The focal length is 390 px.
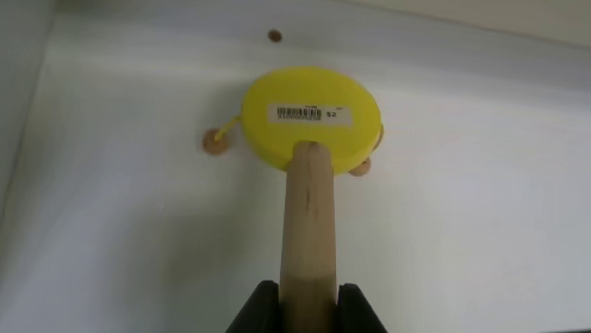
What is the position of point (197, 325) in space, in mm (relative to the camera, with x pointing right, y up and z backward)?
(-38, -61, -151)

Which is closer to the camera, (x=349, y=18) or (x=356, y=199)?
(x=356, y=199)

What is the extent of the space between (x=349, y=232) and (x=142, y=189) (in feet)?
0.308

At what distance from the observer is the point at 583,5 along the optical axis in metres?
0.251

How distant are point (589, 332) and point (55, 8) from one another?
0.315 metres

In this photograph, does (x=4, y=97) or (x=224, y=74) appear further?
(x=224, y=74)

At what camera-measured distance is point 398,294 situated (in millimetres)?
176

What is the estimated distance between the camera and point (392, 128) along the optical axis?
0.699 feet

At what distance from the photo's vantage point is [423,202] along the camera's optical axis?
0.199 meters

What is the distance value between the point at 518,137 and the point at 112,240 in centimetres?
23.0

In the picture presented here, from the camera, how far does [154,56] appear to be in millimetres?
193

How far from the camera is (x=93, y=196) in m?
0.161

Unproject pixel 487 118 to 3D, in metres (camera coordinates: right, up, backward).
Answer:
(0.118, 0.029, -0.235)

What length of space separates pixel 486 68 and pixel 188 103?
0.191 meters

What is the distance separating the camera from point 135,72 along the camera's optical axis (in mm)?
188

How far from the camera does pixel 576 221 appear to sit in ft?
0.726

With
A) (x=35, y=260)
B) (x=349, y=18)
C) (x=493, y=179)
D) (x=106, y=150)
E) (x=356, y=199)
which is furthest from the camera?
(x=349, y=18)
